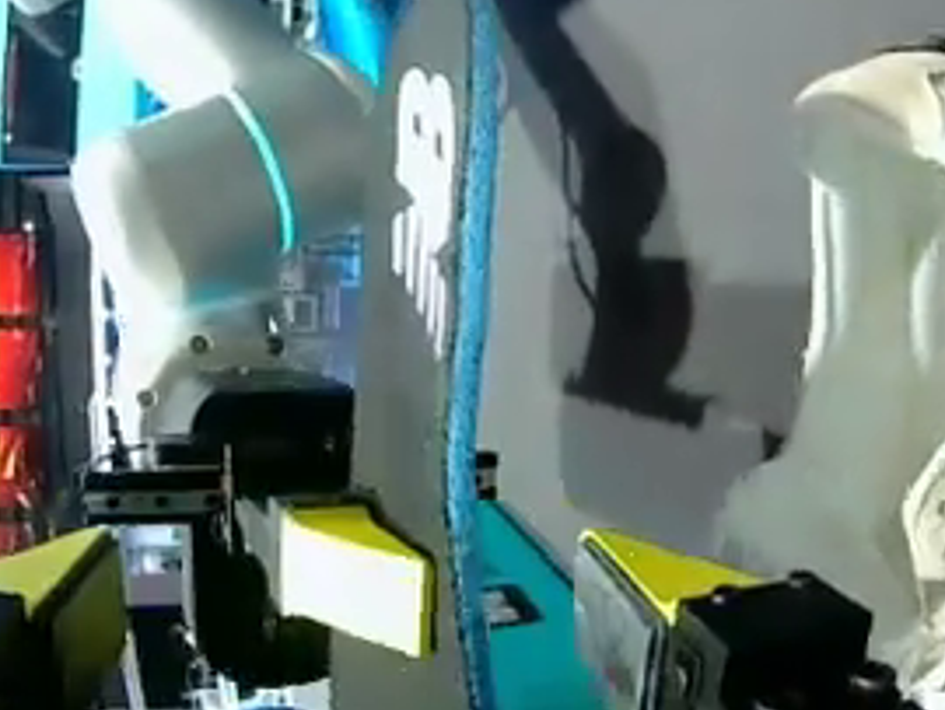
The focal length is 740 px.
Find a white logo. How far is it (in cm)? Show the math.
Location: (425, 99)
Edge pixels: (420, 315), (429, 74)
Apparent size = √((429 − 420)² + (315 − 74)²) = 241 px
Actual size ≈ 4.8 cm
Depth = focal length × actual size / apparent size = 740 × 4.8 / 241 = 14.7 cm
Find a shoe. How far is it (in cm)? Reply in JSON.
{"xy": [901, 361], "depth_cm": 20.3}
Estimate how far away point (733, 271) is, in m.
0.37
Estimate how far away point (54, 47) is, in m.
2.43
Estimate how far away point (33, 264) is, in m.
5.75
